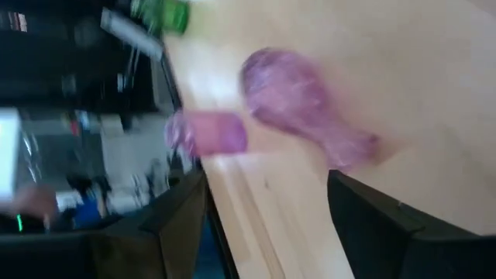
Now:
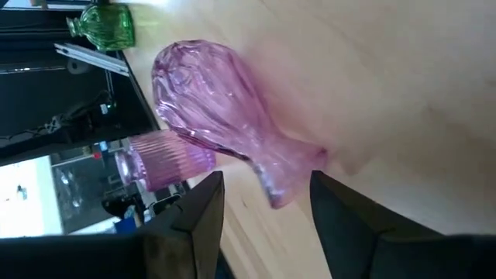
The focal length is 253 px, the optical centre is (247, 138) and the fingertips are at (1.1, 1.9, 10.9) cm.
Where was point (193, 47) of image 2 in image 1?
[279, 57]
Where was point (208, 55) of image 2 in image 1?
[293, 65]
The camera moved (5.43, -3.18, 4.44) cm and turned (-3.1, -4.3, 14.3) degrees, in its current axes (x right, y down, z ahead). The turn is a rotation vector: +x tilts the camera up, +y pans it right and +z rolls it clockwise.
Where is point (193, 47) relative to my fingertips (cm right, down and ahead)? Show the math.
Match in image 1: (279, 57)
Lens distortion: small
Corrected for the turn = (279, 57) rotated by (3.1, 4.3, -14.3) degrees = (276, 33)
Parallax in x = 276 - 193 = 83 px
Pixels from centre = 276 - 247 = 29 px
Depth = (focal length * move right - pixels from centre * move ahead) / parallax = (253 * 5.43 - 29 * 4.44) / 83 = (1373.79 - 128.76) / 83 = 1245.03 / 83 = 15.0 cm
Right of the camera = (x - centre x) * depth / focal length = (193 - 247) * 15.0 / 253 = -3.2 cm
Down from the camera = (y - centre y) * depth / focal length = (47 - 138) * 15.0 / 253 = -5.4 cm
From the fingertips = (right, down, depth) - fingertips = (-3.2, -5.4, 15.0) - (1.1, 1.9, 10.9) = (-4.3, -7.3, 4.1) cm
Between the fingers? no
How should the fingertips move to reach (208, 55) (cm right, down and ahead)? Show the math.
Match in image 1: (293, 65)
Lens distortion: small
Corrected for the turn = (293, 65) rotated by (3.1, 4.3, -14.3) degrees = (292, 37)
Parallax in x = 292 - 208 = 84 px
Pixels from centre = 292 - 247 = 45 px
Depth = (focal length * move right - pixels from centre * move ahead) / parallax = (253 * 5.43 - 45 * 4.44) / 84 = (1373.79 - 199.8) / 84 = 1173.99 / 84 = 14.0 cm
Right of the camera = (x - centre x) * depth / focal length = (208 - 247) * 14.0 / 253 = -2.2 cm
Down from the camera = (y - centre y) * depth / focal length = (55 - 138) * 14.0 / 253 = -4.6 cm
From the fingertips = (right, down, depth) - fingertips = (-2.2, -4.6, 14.0) - (1.1, 1.9, 10.9) = (-3.3, -6.5, 3.1) cm
Between the fingers? no
